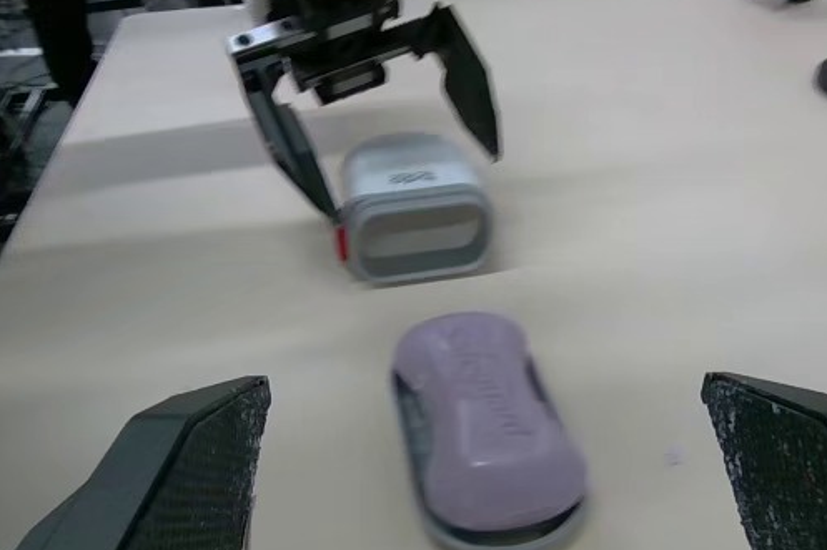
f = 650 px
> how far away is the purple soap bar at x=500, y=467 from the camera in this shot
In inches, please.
~7.4 in
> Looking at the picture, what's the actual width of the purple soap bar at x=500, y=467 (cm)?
~4.8 cm
